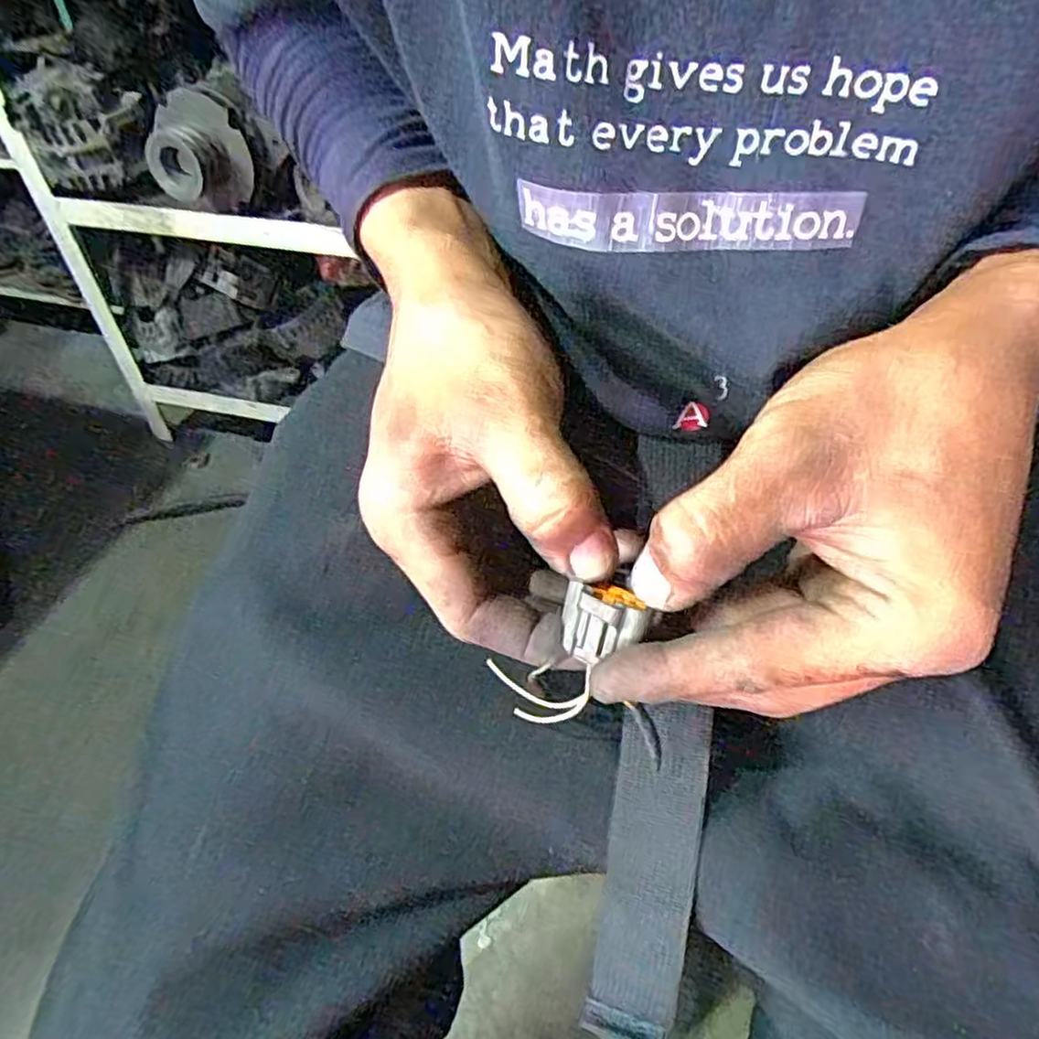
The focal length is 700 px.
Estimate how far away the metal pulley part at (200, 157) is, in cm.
92.0
